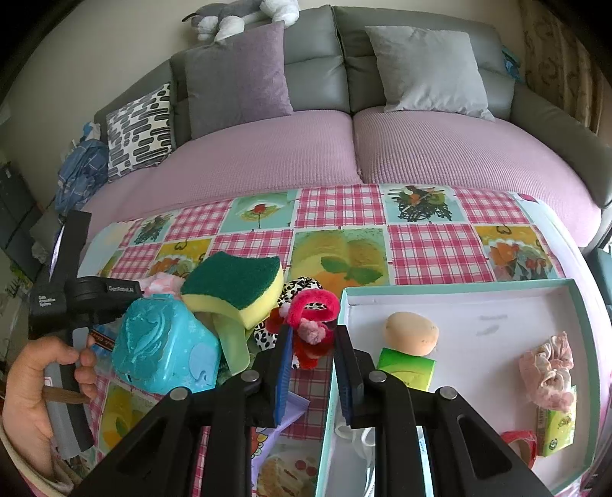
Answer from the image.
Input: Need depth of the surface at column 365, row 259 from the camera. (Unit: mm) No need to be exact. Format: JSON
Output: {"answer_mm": 266}
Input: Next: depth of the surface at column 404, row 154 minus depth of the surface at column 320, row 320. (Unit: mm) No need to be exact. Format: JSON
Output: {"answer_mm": 284}
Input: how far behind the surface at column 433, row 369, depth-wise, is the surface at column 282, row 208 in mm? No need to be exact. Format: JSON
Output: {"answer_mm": 189}
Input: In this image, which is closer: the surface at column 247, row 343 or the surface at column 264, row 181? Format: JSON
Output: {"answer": "surface at column 247, row 343"}
